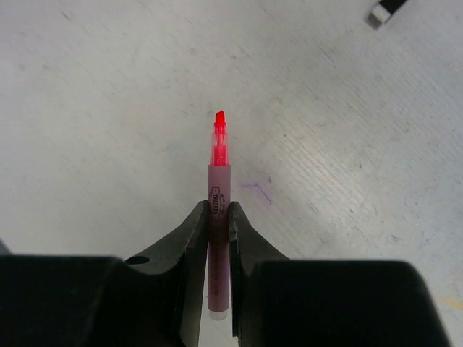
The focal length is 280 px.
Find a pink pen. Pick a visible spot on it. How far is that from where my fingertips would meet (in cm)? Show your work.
Where the fingertips would meet: pixel (219, 209), depth ≈ 14.9 cm
Pink pen: pixel (219, 165), depth ≈ 13.7 cm
Forward = object depth - fingertip depth = 13.7 - 14.9 = -1.2 cm
Right of the fingertips ≈ 0.0 cm
Down from the fingertips ≈ -2.2 cm
Straight-line distance = sqrt(forward^2 + right^2 + down^2) = sqrt((-1.2)^2 + 0.0^2 + (-2.2)^2) = 2.5 cm
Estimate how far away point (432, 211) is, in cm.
19.3
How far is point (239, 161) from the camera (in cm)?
21.0
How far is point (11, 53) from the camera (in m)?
0.23
